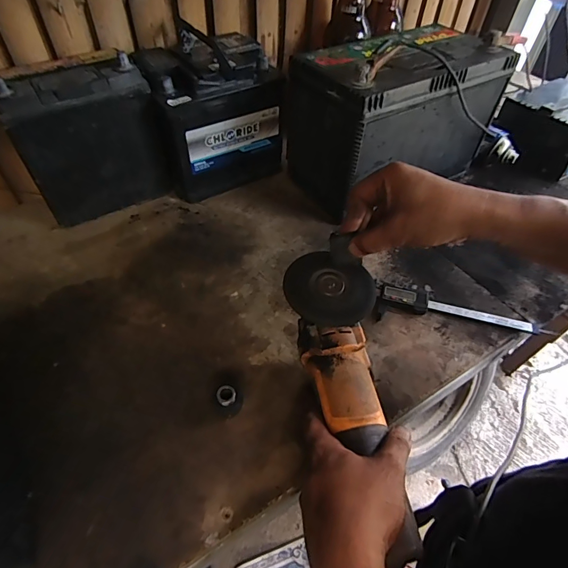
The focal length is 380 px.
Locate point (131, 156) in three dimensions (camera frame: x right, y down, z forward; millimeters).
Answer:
(-241, -200, 582)

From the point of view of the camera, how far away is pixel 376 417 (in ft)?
1.151

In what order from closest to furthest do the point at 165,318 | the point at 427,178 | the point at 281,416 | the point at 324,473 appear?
the point at 324,473, the point at 427,178, the point at 281,416, the point at 165,318

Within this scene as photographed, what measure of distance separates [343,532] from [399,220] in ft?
0.823

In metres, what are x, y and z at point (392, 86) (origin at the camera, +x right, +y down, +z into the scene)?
(0.134, -0.245, 0.472)

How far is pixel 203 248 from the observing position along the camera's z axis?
22.35 inches

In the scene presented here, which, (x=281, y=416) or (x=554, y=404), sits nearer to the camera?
(x=281, y=416)

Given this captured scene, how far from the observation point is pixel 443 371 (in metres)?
0.447

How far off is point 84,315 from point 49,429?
15.3 cm

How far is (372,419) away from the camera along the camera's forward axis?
0.347m

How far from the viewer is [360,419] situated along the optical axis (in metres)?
0.344

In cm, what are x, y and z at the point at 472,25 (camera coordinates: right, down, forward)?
(48.1, -66.2, 98.0)

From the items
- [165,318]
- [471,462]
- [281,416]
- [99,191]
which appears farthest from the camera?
[471,462]

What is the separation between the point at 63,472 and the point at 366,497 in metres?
0.287

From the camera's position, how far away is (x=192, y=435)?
388mm

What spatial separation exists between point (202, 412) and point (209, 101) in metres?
0.433

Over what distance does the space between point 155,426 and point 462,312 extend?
39.9cm

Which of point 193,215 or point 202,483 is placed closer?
point 202,483

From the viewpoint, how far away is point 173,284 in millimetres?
524

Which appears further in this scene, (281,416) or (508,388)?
(508,388)

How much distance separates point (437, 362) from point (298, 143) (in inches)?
15.28

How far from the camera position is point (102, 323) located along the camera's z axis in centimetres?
47.7

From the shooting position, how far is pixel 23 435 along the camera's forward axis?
0.377 m
